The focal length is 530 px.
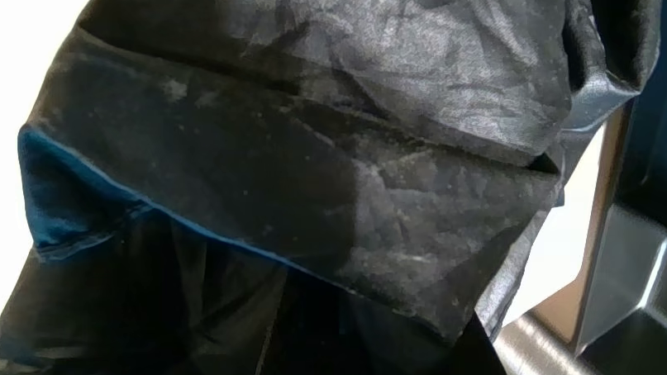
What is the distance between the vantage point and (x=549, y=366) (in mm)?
723

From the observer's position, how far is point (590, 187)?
1.552 ft

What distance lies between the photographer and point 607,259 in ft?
2.049

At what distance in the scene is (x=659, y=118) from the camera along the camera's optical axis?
0.483 m

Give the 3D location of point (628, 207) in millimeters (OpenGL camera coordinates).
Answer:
(289, -20, -533)

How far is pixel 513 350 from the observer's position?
0.750 meters

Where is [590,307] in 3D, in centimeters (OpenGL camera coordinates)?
(31.8, -15.0, -67.0)

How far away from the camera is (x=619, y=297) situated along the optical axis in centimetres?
70.3

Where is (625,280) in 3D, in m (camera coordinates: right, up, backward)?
(0.367, -0.118, -0.683)

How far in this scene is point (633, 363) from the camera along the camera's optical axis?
0.706 metres

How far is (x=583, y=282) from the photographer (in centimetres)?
64.2

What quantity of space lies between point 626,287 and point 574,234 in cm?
26.4

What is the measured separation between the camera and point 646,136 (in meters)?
0.490
